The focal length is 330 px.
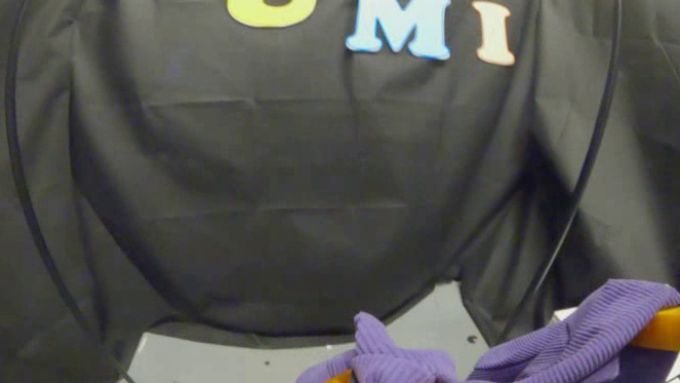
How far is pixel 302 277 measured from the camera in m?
1.037

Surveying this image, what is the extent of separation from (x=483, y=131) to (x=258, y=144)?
27.57 inches

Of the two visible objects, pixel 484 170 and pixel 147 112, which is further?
pixel 484 170

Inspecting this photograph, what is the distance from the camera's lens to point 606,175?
0.878 m

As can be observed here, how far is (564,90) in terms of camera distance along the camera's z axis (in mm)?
934

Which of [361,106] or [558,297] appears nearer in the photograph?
[361,106]

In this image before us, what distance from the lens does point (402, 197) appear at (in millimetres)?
990

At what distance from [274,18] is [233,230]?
2.352ft

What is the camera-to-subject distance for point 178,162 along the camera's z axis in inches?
33.78

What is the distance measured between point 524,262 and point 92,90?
1683 millimetres

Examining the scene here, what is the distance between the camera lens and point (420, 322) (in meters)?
1.236

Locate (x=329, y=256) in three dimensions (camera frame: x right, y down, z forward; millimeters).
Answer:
(-34, 232, 1018)

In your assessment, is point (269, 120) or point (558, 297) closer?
point (269, 120)

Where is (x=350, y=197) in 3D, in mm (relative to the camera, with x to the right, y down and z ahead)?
(30, 20, 958)

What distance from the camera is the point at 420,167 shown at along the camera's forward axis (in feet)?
3.165

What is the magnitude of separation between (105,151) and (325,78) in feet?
2.301

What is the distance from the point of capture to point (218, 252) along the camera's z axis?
3.190 feet

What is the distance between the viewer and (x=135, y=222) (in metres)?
0.899

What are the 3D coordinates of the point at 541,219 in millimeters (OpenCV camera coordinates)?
(777, 114, 1095)

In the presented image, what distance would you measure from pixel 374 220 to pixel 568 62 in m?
0.977

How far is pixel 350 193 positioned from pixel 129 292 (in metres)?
0.894
